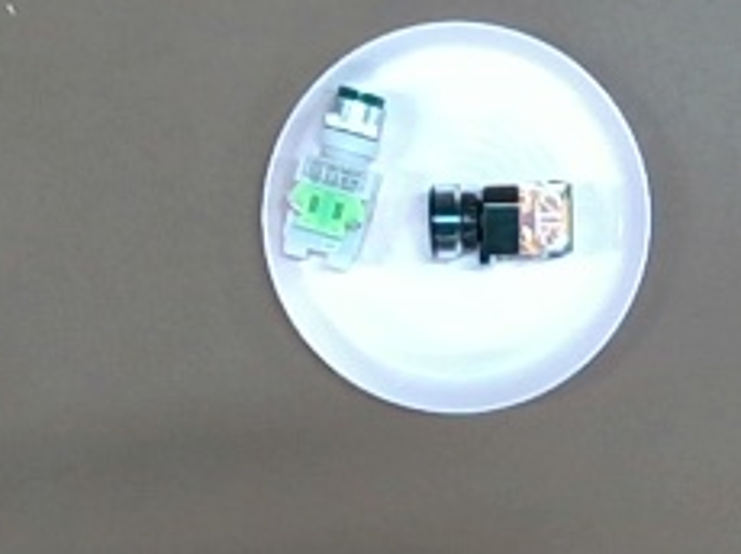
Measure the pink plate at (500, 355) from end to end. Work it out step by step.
True span ≈ 18.7 cm
Endpoints: (262, 219), (652, 219)
Span in the image = 652 - 262 = 390 px
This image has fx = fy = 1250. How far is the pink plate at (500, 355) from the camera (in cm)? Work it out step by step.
Depth = focal length * true span / span in the image = 1250 * 18.7 / 390 = 59.9 cm
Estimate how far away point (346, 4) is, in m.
0.601
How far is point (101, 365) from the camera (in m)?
0.627
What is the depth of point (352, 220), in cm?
58.4
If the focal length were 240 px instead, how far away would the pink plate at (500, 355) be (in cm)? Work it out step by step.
Depth = focal length * true span / span in the image = 240 * 18.7 / 390 = 11.5 cm
